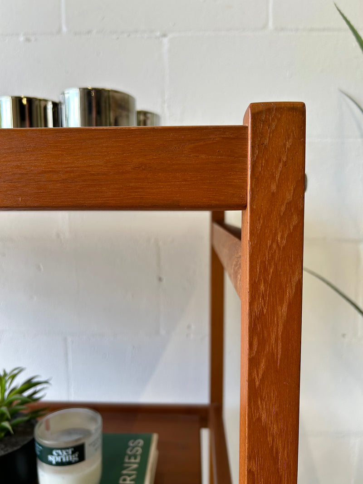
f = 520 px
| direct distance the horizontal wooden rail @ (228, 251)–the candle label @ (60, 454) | 13.5 inches |
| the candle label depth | 25.1 inches |
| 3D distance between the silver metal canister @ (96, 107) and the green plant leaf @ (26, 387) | 17.3 inches |
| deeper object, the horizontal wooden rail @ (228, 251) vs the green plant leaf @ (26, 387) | the green plant leaf |
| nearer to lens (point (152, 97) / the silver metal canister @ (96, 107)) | the silver metal canister @ (96, 107) |
